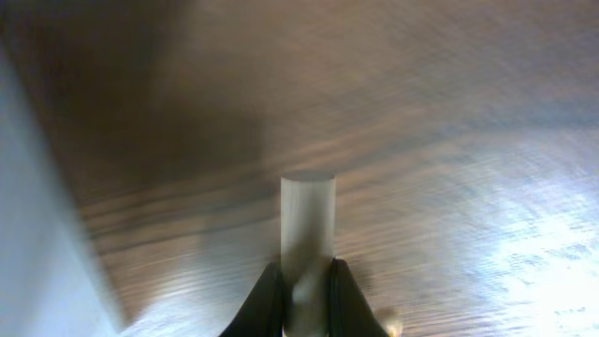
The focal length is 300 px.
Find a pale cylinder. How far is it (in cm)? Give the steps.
Location: (306, 185)
Edges: (281, 253), (332, 253)
Apparent size = 332 - 281 = 51 px
True size ≈ 1.5 cm
Distance = focal length * true size / apparent size = 300 * 1.5 / 51 = 8.8 cm
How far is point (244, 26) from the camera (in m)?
0.126
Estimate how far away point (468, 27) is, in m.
0.111
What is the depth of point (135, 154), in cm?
14.6
